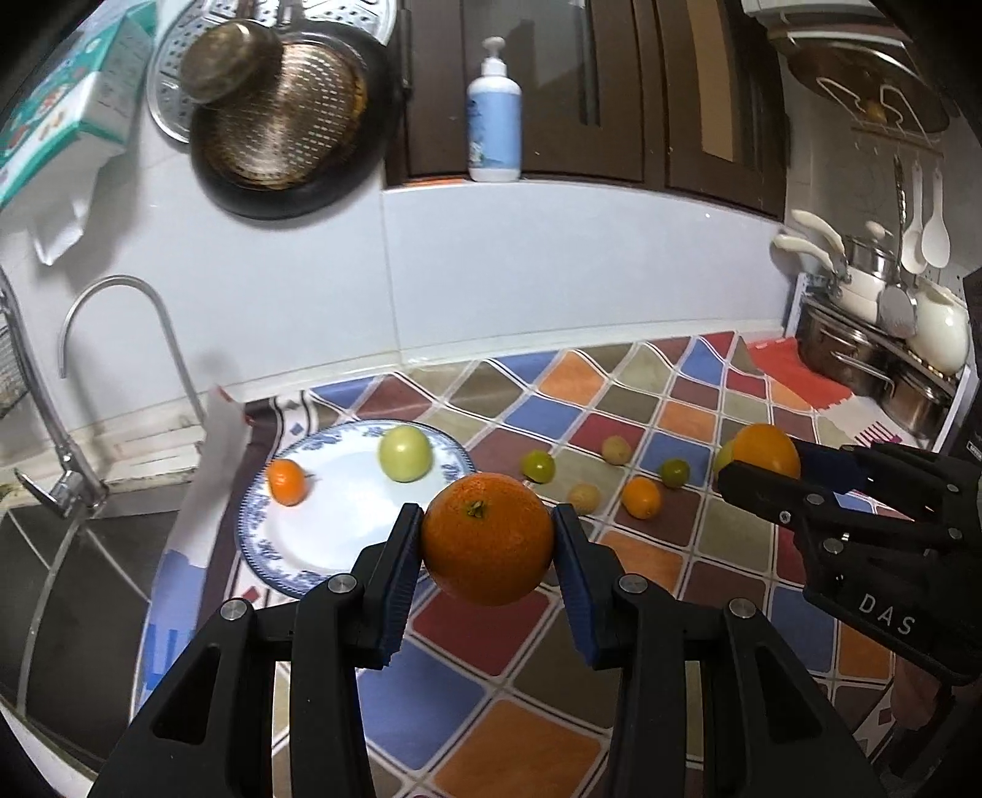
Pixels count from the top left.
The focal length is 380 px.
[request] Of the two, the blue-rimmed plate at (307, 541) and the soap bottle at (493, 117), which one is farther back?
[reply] The soap bottle
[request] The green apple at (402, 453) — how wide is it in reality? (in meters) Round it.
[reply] 0.05 meters
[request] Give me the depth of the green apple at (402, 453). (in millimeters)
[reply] 311 millimeters
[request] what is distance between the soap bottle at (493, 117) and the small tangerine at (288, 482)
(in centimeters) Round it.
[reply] 42 centimeters
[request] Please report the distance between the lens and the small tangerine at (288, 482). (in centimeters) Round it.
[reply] 28 centimeters
